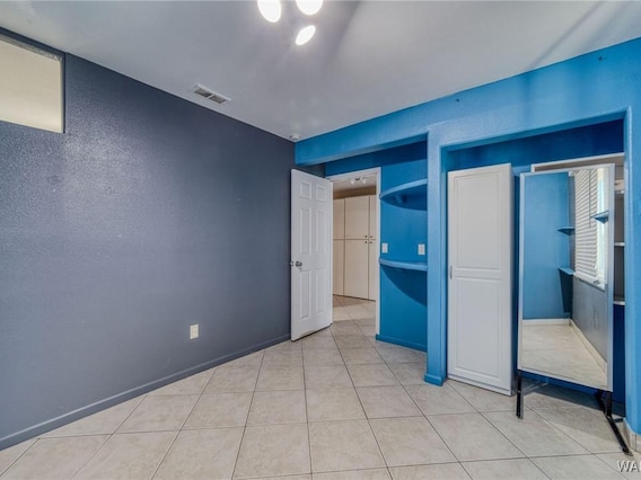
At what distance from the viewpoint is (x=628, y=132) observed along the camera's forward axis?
1676 mm

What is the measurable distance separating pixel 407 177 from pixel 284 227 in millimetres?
1535

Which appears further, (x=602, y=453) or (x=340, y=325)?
(x=340, y=325)

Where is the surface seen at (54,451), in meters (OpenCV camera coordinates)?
(-1.52, 1.21, 1.60)

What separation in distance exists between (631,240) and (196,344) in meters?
3.19

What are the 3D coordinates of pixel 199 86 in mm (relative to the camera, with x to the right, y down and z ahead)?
(-943, -1193, 2174)

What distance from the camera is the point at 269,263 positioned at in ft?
10.5

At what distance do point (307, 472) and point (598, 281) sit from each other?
2181 mm

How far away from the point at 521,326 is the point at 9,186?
354 centimetres

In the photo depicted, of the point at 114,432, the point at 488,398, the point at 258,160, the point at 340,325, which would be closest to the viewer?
the point at 114,432

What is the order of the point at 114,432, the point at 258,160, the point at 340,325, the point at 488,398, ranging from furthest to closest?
the point at 340,325 → the point at 258,160 → the point at 488,398 → the point at 114,432

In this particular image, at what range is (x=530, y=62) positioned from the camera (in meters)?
1.86

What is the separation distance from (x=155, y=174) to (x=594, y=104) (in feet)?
10.1

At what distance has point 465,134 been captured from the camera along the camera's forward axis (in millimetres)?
2211

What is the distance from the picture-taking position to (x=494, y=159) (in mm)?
2520

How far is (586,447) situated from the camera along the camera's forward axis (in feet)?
5.33

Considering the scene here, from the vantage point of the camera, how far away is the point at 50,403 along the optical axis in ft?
5.78

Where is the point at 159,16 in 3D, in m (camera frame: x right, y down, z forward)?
(-0.86, -1.20, 1.50)

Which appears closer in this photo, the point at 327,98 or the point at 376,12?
the point at 376,12

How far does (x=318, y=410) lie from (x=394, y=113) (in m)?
2.55

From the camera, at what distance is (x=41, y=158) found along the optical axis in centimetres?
174

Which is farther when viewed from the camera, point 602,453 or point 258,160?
point 258,160

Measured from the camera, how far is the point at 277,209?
3.28 meters
